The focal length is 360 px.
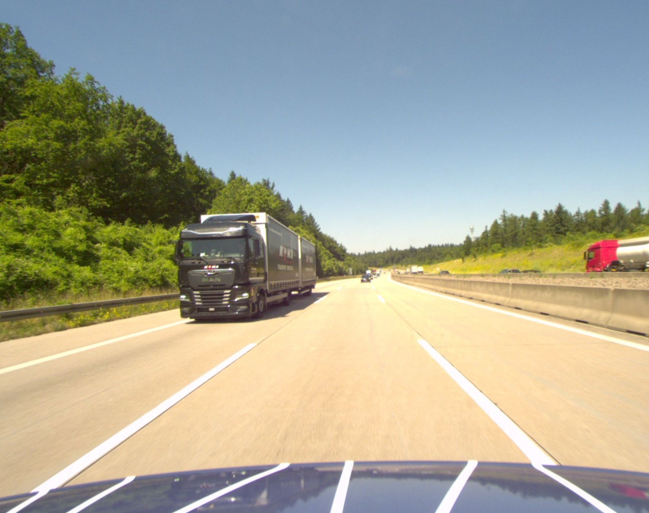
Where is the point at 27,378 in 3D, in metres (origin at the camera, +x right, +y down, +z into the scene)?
(-5.22, 2.16, 6.72)

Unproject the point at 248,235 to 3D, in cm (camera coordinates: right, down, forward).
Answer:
(-254, -69, 1275)

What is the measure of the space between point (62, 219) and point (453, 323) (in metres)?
22.1

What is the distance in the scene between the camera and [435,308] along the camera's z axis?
1589 centimetres

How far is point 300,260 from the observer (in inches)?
882

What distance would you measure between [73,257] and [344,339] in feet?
60.1

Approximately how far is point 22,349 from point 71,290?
30.5 ft

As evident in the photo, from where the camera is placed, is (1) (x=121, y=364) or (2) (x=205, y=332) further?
(2) (x=205, y=332)

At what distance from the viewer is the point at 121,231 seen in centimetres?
2651

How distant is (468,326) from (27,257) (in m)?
20.0

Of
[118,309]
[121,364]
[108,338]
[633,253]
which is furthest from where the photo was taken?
[633,253]

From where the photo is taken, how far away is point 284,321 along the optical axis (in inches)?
510

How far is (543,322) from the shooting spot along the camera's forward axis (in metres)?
10.8

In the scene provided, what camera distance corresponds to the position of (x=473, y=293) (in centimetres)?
1957

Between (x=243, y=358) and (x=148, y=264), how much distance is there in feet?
63.8

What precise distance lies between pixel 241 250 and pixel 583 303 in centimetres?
1097

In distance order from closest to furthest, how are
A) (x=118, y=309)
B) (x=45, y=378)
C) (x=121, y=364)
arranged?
(x=45, y=378)
(x=121, y=364)
(x=118, y=309)

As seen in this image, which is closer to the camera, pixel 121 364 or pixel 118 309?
pixel 121 364

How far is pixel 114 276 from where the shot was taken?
21.7 m

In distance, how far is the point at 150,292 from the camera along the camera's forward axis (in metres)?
23.6

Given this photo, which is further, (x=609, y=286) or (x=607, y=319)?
(x=609, y=286)

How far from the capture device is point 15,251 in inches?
726

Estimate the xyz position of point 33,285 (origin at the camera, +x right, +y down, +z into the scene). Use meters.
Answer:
(-11.90, 1.26, 15.87)
